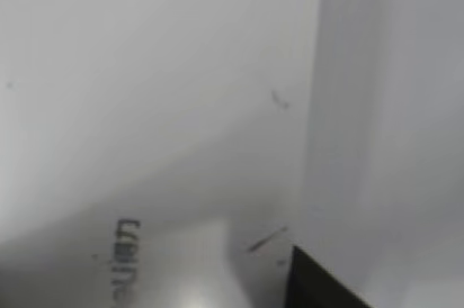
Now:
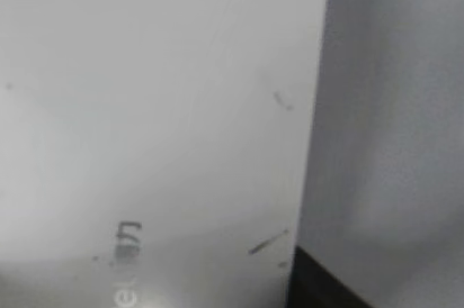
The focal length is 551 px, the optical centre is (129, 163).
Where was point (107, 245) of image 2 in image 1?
moved
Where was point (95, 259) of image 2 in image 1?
moved
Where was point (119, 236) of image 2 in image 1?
moved
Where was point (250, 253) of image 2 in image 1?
moved
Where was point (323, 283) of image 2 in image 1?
on the gripper
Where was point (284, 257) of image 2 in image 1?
moved
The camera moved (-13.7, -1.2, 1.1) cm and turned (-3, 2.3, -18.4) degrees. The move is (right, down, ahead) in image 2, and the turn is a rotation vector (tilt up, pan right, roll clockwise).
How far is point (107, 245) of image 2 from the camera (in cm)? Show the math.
Match in image 1: it moved, so can't triangulate
Depth ≈ 9.9 cm
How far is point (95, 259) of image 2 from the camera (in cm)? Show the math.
Match in image 1: it moved, so can't triangulate
Depth ≈ 10.0 cm
